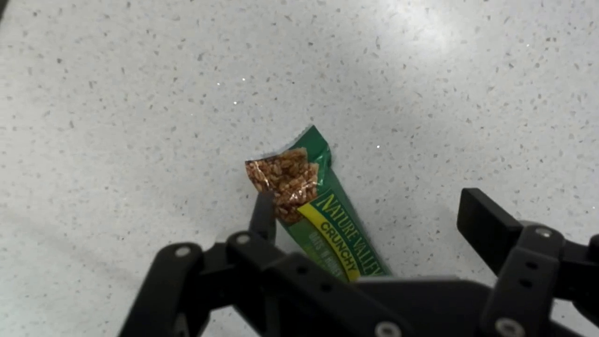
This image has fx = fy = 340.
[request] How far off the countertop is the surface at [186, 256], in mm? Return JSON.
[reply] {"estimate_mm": 114}
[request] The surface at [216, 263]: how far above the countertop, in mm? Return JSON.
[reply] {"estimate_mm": 109}
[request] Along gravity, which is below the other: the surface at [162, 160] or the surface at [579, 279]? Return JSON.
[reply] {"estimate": "surface at [162, 160]"}
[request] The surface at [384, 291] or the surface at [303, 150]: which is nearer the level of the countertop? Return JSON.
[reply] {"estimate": "surface at [303, 150]"}
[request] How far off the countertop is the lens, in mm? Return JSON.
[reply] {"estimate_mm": 208}
